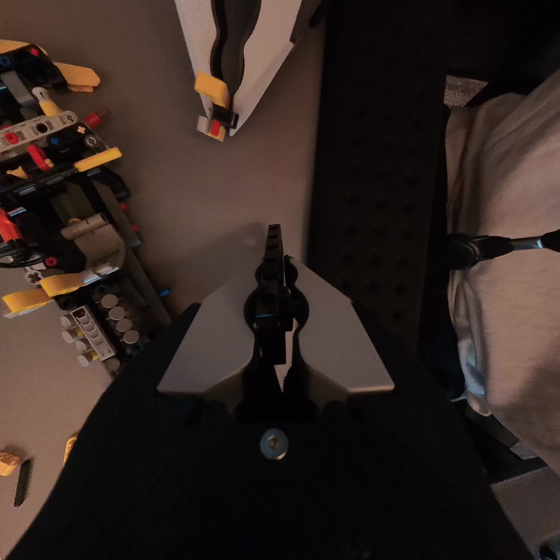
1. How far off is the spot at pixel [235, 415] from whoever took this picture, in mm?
approx. 164 mm
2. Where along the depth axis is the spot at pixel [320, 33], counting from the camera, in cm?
approx. 18.4 cm
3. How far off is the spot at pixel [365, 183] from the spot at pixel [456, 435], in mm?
approx. 166 mm
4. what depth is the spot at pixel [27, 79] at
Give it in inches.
approx. 5.4 in
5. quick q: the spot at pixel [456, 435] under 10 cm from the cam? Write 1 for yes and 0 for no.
1
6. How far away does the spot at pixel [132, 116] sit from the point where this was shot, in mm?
approx. 165 mm
